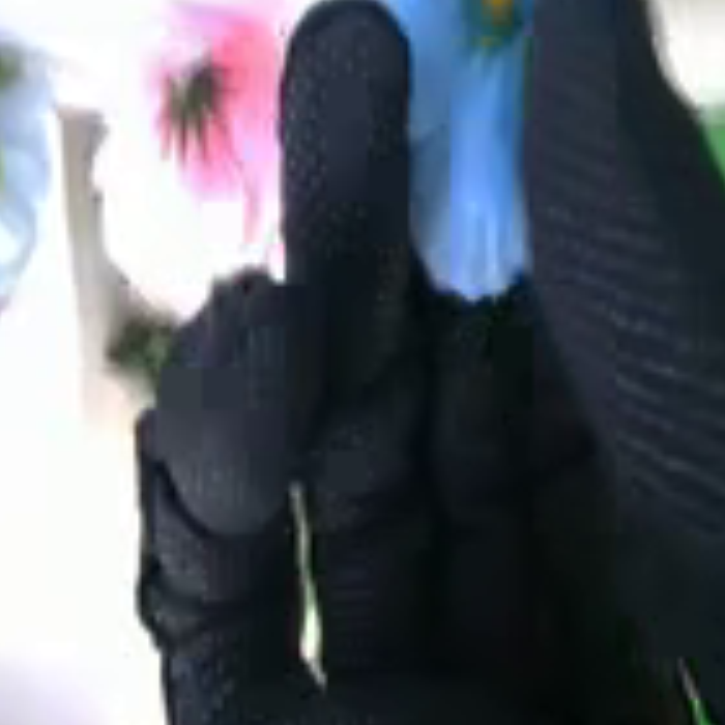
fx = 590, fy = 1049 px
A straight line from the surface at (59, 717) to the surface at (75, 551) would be 0.54 m long.
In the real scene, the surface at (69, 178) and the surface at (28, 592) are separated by 1.26 m, point to point.
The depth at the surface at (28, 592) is 3.28 m.
